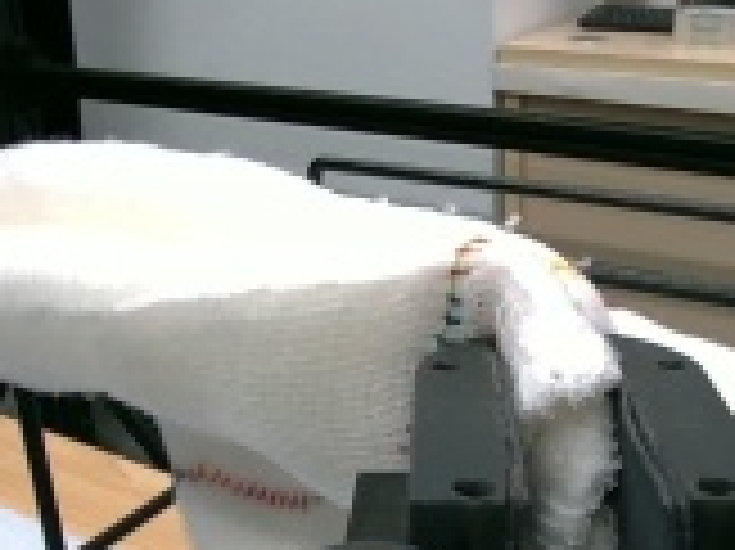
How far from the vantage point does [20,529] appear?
57.2cm

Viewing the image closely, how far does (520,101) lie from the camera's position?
4.714ft

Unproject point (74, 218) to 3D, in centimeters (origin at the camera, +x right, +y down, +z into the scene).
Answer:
(-4.5, -0.8, 15.9)

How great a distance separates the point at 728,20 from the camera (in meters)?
1.375

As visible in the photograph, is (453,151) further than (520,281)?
Yes

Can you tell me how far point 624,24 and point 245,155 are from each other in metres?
0.669

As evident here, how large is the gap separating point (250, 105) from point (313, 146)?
33.3 centimetres

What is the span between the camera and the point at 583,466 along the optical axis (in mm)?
86

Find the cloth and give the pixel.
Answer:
(254, 326)

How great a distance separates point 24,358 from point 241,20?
61.52 inches

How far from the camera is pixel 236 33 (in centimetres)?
166.7

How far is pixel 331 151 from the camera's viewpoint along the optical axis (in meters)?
1.633

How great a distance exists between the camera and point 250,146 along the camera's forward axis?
68.12 inches

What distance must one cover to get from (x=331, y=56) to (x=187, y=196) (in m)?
1.464

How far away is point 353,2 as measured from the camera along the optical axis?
1.523 m

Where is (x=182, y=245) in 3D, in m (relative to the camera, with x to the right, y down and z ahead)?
(-0.027, -0.004, 0.148)
